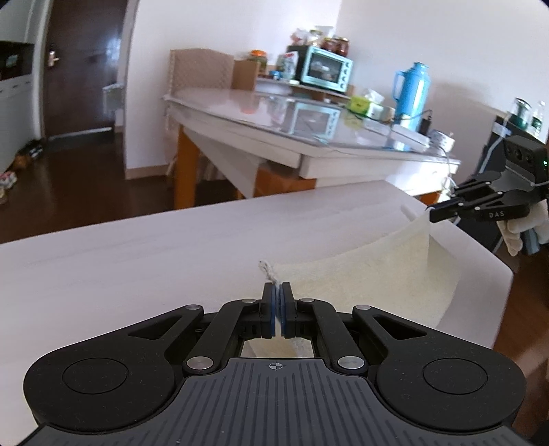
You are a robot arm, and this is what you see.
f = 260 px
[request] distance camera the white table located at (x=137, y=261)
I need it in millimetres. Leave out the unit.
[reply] 239
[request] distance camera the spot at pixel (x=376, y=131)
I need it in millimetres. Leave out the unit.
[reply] 677
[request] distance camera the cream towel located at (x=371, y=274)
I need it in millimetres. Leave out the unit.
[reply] 216
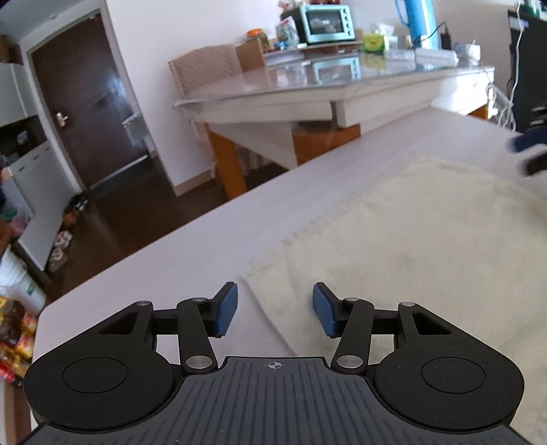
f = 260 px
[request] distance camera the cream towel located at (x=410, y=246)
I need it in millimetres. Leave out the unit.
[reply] 186
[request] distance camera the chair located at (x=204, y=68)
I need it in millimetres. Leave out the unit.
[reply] 1299
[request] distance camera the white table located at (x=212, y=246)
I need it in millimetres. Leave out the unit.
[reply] 246
